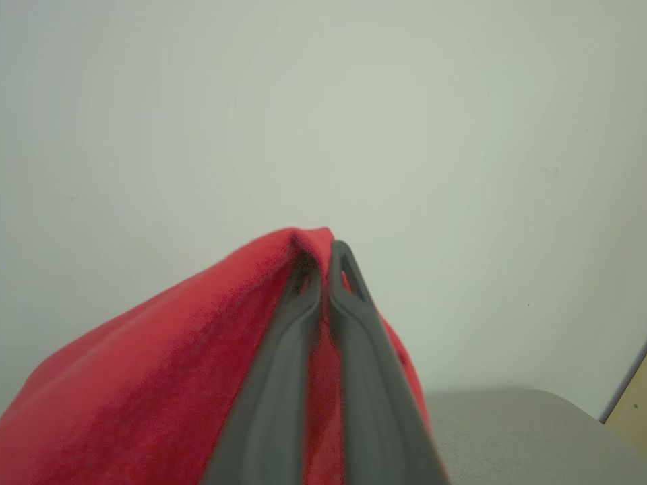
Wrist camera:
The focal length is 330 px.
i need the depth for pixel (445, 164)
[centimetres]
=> Approximately 51.4 cm
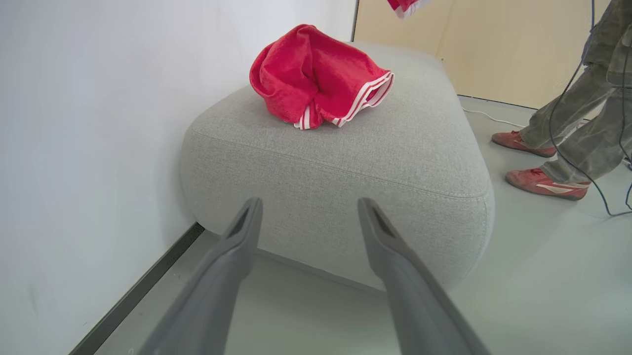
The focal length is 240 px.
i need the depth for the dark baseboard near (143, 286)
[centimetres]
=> Approximately 48.6 cm
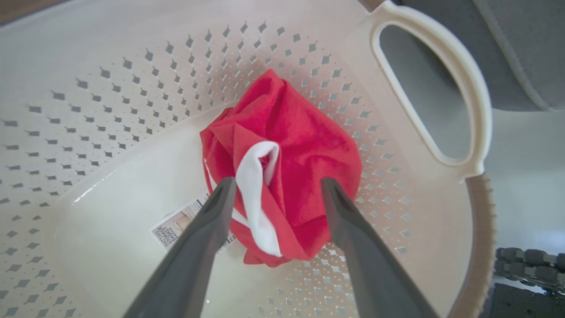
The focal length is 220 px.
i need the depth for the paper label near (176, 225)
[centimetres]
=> Approximately 20.2 cm
